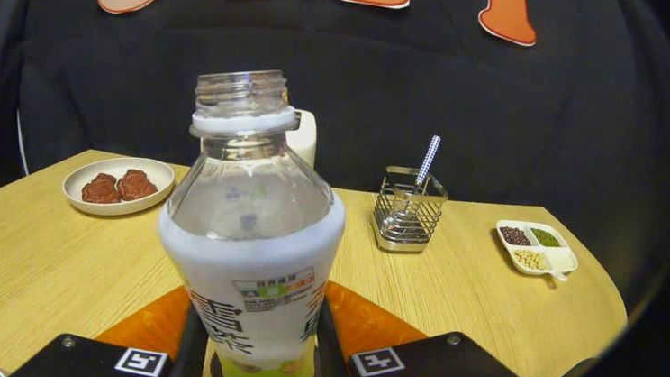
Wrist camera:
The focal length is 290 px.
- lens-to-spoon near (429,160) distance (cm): 39.1
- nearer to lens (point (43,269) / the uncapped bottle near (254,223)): uncapped bottle near (254,223)
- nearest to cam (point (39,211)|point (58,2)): point (39,211)
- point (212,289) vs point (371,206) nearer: point (212,289)
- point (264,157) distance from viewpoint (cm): 8.6
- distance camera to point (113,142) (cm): 54.5
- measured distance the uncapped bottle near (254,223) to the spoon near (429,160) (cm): 35.2
